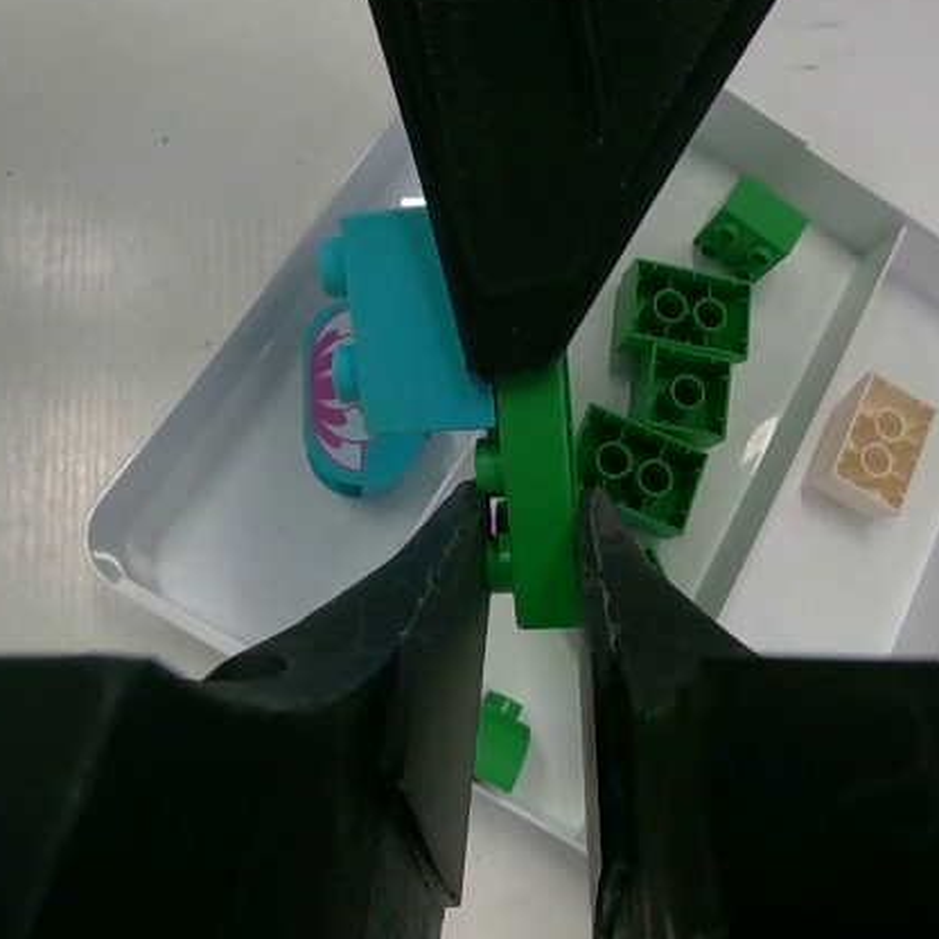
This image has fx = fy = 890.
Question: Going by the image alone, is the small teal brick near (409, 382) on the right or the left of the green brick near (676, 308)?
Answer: Left.

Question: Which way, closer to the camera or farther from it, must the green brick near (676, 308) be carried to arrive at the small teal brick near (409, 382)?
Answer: Closer.

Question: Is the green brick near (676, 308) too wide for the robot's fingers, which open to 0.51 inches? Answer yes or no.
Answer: Yes.

